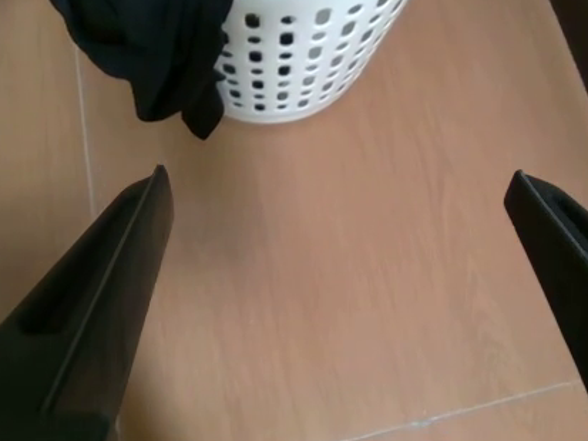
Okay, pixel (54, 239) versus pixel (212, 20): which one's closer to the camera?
pixel (212, 20)
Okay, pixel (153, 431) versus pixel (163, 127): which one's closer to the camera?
pixel (153, 431)
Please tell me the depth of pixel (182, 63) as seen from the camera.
roughly 0.459 m
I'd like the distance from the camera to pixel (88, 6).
roughly 0.461 m
